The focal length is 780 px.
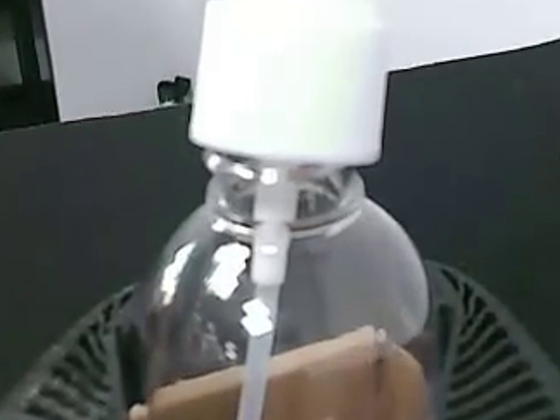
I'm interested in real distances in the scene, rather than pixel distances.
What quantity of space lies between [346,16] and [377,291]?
38 millimetres

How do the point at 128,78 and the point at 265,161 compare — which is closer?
the point at 265,161

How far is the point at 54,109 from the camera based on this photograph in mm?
1563

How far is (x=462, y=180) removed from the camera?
0.940ft

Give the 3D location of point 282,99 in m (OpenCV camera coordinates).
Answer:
(0.000, -0.013, 0.094)

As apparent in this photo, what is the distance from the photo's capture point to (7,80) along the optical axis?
1530mm

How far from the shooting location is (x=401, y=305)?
10.9 cm

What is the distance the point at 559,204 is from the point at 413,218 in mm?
53

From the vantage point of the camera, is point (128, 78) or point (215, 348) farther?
point (128, 78)

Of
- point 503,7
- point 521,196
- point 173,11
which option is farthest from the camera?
point 173,11

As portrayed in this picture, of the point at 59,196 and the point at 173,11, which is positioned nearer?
the point at 59,196

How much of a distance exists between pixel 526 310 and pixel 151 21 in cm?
128.9

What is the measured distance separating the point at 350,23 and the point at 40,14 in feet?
4.894

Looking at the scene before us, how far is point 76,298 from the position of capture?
9.59 inches

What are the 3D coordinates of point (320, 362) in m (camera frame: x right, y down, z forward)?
(0.005, 0.020, 0.105)

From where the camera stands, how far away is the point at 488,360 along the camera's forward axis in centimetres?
10.3

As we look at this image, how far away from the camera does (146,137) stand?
0.319m

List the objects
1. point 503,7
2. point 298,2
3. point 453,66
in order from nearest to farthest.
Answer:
point 298,2 → point 453,66 → point 503,7

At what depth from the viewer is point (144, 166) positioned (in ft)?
0.987

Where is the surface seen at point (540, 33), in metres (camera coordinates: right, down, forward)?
(0.183, -0.124, 0.535)

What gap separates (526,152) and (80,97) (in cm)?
136.7

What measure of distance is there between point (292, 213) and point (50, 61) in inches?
59.22

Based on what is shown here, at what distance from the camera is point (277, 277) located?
0.104m
